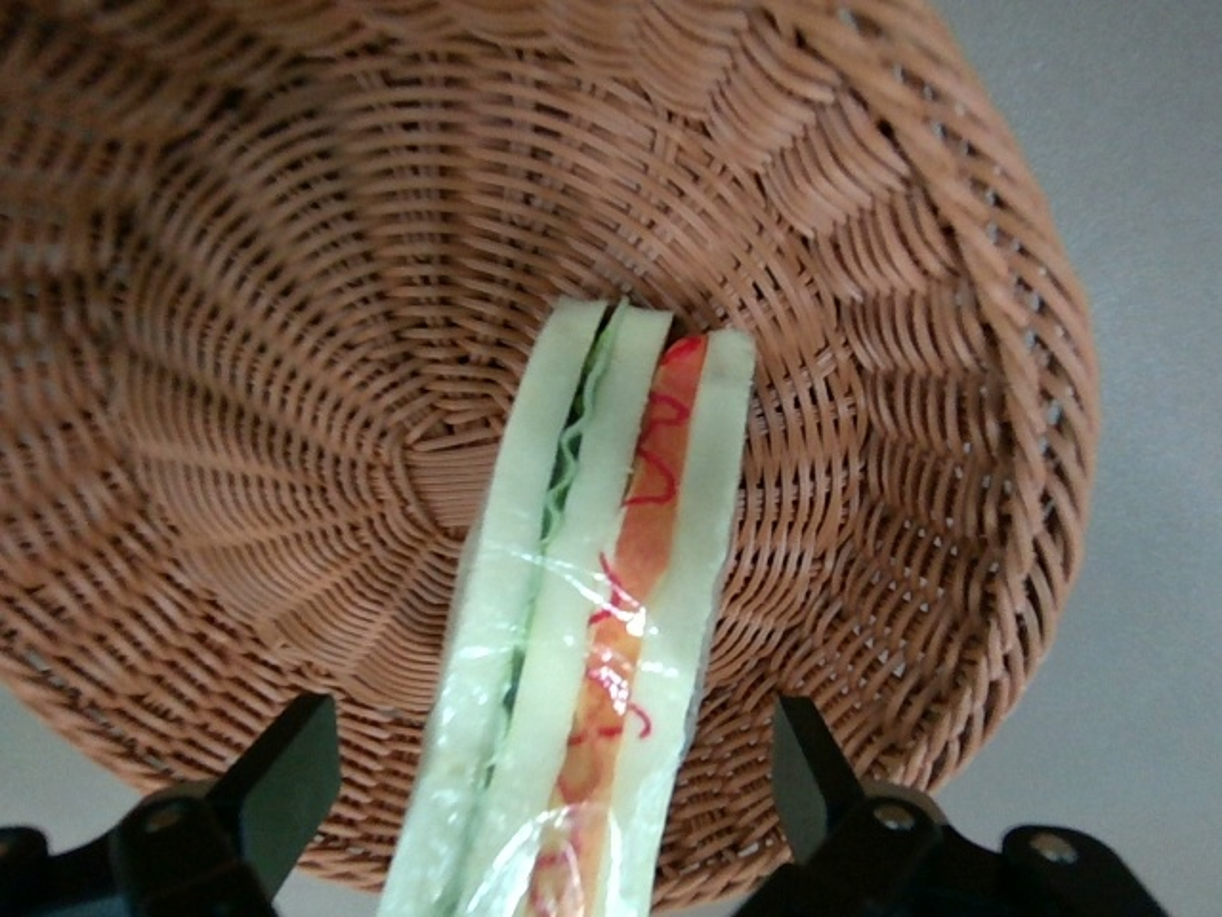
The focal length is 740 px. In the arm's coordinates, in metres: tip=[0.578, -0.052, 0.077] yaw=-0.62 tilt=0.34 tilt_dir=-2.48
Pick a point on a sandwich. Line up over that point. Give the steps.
Sandwich: pixel (594, 631)
Going straight down, the gripper lands at: (561, 705)
Gap right in the image ≈ 0.009 m
Gap up in the image ≈ 0.025 m
Image right, in the arm's axes = (cos(yaw), sin(yaw)) = (cos(-0.62), sin(-0.62)) = (0.814, -0.581)
Image up, in the arm's axes = (-sin(yaw), cos(yaw)) = (0.581, 0.814)
Move = gap right × image right + gap up × image up = 0.009 × (0.814, -0.581) + 0.025 × (0.581, 0.814) = (0.022, 0.015) m
Goal = tip + move = (0.578, -0.052) + (0.022, 0.015) = (0.600, -0.037) m
Distance to move = √(0.022² + 0.015²) = 0.027 m
Lined up before the move (within 0.02 m)? 0.027 ≥ 0.02, so no
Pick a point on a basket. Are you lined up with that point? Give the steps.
Basket: pixel (268, 363)
Going straight down, the gripper lands at: (561, 705)
Gap right in the image ≈ -0.087 m
Gap up in the image ≈ 0.055 m
Image right, in the arm's axes = (cos(yaw), sin(yaw)) = (cos(-0.62), sin(-0.62)) = (0.814, -0.581)
Image up, in the arm's axes = (-sin(yaw), cos(yaw)) = (0.581, 0.814)
Move = gap right × image right + gap up × image up = -0.087 × (0.814, -0.581) + 0.055 × (0.581, 0.814) = (-0.039, 0.095) m
Goal = tip + move = (0.578, -0.052) + (-0.039, 0.095) = (0.539, 0.043) m
Distance to move = √((-0.039)² + 0.095²) = 0.103 m
Lined up (within 0.02 m)? 0.103 ≥ 0.02, so no
